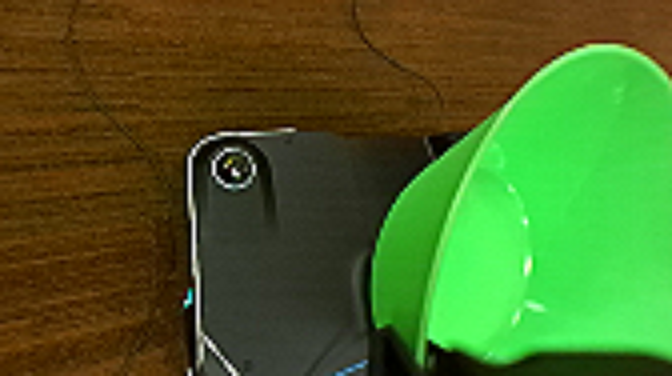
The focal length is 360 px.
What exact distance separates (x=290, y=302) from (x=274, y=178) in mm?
164

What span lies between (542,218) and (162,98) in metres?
0.60

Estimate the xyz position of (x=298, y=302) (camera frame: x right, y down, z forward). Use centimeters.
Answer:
(-4.7, 14.1, 44.9)

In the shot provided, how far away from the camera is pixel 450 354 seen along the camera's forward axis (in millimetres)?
99

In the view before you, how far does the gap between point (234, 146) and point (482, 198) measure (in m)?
0.38

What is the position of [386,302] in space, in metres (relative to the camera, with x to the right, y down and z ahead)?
(0.021, 0.048, 0.154)

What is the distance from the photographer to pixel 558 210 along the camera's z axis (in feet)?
0.63

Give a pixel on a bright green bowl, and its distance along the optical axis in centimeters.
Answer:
(562,210), 19.1 centimeters

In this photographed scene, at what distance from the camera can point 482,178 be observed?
170 mm

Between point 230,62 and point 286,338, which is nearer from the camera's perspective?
point 286,338

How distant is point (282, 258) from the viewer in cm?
46.1

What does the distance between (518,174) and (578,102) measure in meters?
0.04

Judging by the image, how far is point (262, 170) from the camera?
493 millimetres

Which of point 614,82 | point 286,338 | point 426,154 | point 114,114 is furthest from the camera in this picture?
point 426,154

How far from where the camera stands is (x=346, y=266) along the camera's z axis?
48.2 centimetres

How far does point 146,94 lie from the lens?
61.8 centimetres

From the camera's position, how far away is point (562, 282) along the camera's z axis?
19.2cm

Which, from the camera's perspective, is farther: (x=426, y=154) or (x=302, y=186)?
(x=426, y=154)
